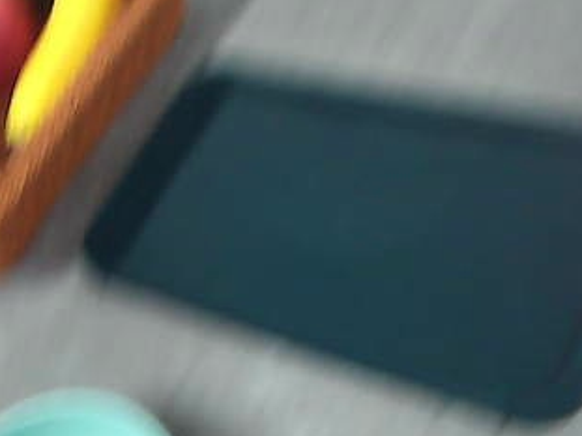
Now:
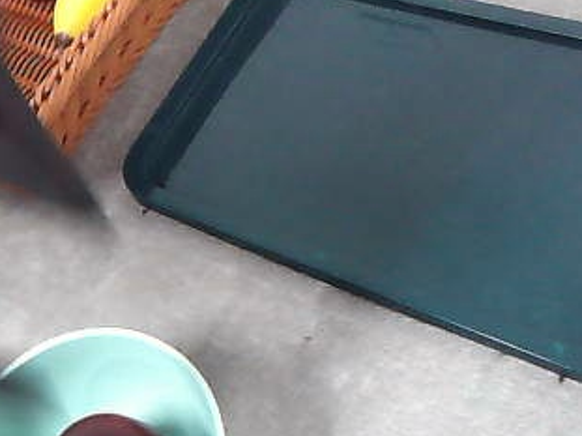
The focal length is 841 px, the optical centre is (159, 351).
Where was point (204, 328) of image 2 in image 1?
[166, 393]
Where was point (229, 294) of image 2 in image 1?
[189, 361]
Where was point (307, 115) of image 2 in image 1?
[253, 194]
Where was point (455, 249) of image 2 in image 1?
[396, 312]
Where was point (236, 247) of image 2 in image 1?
[193, 318]
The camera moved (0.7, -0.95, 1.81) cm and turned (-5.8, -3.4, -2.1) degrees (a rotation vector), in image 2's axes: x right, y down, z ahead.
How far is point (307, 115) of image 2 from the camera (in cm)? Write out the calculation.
Same point in image 1: (253, 194)
Lens distortion: small
With the camera's turn undone = (253, 194) rotated by (5.8, 3.4, 2.1) degrees = (314, 107)
Shift in y = 107 - 115 = -8 px, too small to triangulate
Estimated depth ≈ 42.6 cm
